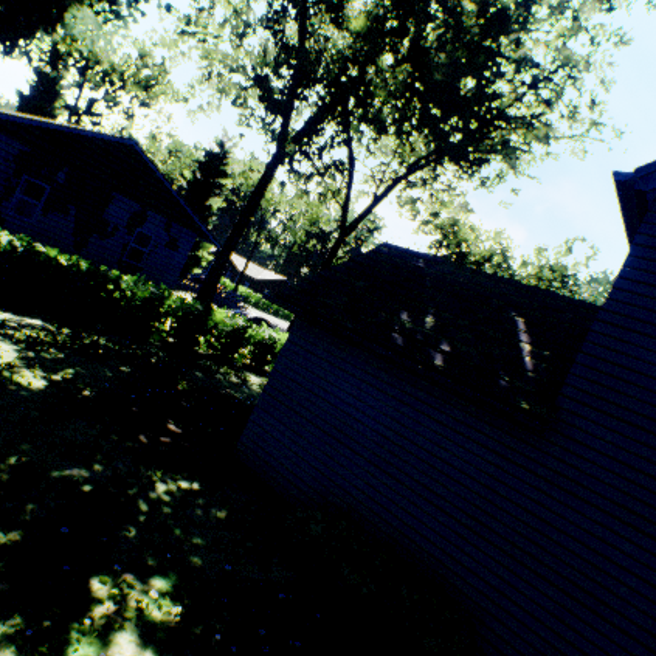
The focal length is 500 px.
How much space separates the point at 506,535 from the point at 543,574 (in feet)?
2.01

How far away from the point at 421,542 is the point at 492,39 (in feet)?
70.1

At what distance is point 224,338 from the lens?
20.7 metres

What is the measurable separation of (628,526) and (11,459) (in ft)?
26.1

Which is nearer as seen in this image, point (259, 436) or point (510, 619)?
point (510, 619)

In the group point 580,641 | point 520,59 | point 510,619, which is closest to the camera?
point 580,641

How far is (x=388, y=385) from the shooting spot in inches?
345

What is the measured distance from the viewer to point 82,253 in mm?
20102

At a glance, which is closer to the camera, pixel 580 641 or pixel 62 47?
pixel 580 641

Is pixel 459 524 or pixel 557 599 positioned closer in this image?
pixel 557 599

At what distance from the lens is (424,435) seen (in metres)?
8.22

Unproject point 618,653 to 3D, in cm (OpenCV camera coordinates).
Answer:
(344, 390, 631)

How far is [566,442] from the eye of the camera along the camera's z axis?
23.4ft

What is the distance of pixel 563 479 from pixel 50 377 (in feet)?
30.2

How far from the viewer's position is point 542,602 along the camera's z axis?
6835 mm

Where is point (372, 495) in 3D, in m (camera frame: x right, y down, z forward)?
(0.71, 2.80, 8.44)

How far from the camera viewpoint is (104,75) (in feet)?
133

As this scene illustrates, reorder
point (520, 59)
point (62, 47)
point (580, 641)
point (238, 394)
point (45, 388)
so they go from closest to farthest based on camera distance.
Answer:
point (580, 641) < point (45, 388) < point (238, 394) < point (520, 59) < point (62, 47)

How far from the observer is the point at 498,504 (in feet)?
24.2

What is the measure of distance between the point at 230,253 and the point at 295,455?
712 inches

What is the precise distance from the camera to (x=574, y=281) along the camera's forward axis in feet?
215

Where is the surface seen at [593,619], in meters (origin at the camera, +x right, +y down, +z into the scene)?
(3.26, 3.62, 6.51)

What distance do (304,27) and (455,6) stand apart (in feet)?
22.5
